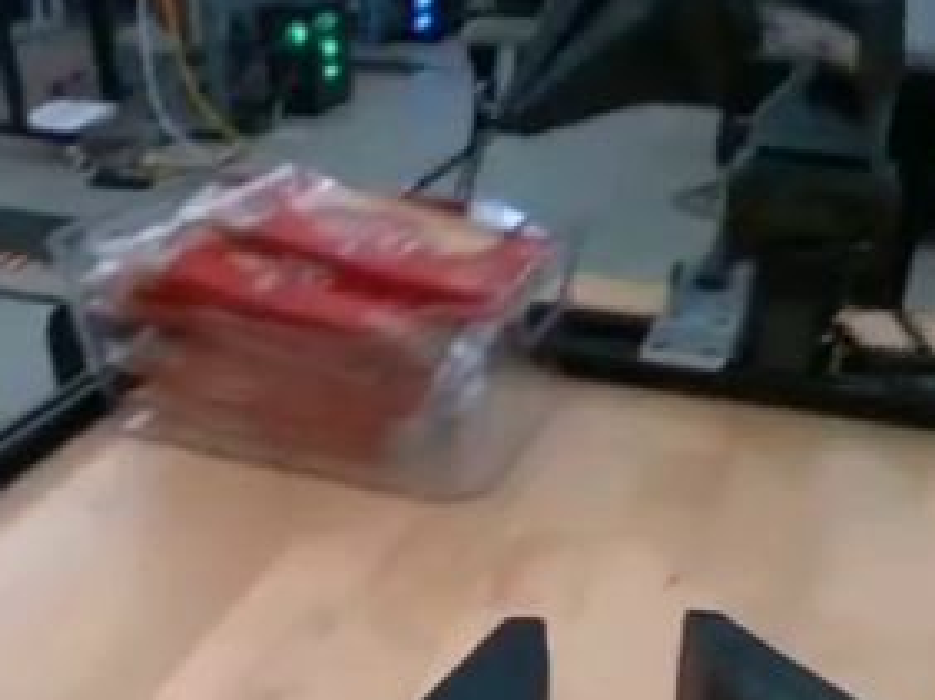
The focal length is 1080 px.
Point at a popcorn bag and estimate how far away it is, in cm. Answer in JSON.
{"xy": [316, 310], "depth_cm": 50.5}
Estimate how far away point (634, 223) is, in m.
3.333
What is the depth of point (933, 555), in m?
0.501
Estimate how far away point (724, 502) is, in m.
0.540
